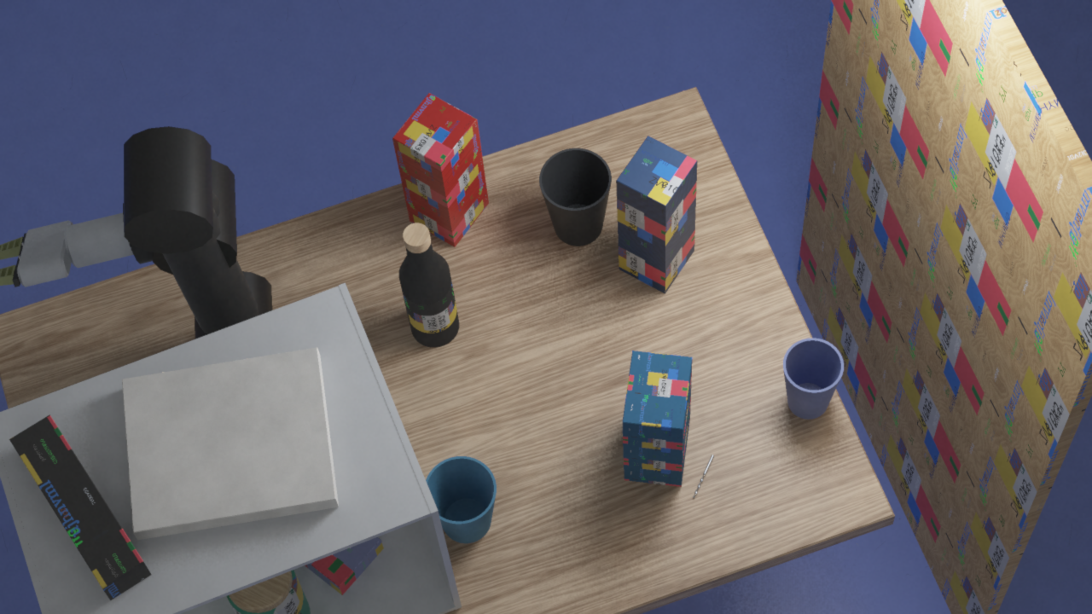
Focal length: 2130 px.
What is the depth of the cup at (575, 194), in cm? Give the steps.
Physical span ~ 12.3 cm
Opposite edges: (575, 148), (575, 246)
Span in pixels = 246 - 148 = 98 px
Distance = focal length * physical span / span in pixels = 2130 * 12.3 / 98 = 267.3 cm
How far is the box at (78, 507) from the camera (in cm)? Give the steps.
Physical span ~ 4.6 cm
Opposite edges: (60, 519), (100, 494)
Span in pixels = sqrt((100 - 60)**2 + (519 - 494)**2) = 47 px
Distance = focal length * physical span / span in pixels = 2130 * 4.6 / 47 = 208.5 cm
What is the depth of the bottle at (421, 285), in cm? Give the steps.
Physical span ~ 5.8 cm
Opposite edges: (402, 289), (450, 280)
Span in pixels = sqrt((450 - 402)**2 + (289 - 280)**2) = 49 px
Distance = focal length * physical span / span in pixels = 2130 * 5.8 / 49 = 252.1 cm
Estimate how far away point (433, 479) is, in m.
2.437
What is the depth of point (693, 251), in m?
2.643
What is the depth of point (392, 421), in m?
2.232
